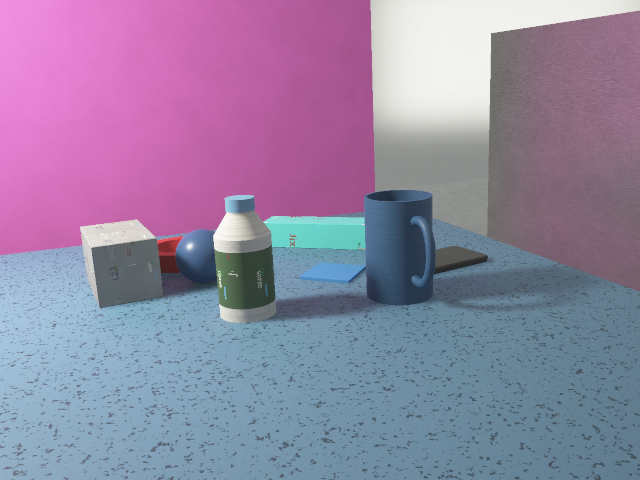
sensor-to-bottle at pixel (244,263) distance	62.2 cm
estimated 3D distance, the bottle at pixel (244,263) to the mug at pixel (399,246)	16.1 cm
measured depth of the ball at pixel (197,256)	73.8 cm
